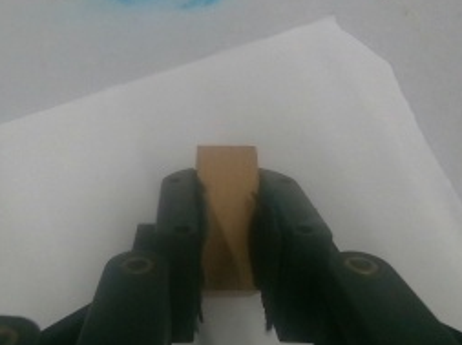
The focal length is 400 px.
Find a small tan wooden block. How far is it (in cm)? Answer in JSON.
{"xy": [227, 163], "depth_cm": 9.8}
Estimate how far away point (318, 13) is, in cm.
14.2
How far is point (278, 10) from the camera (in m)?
0.14
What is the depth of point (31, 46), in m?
0.13
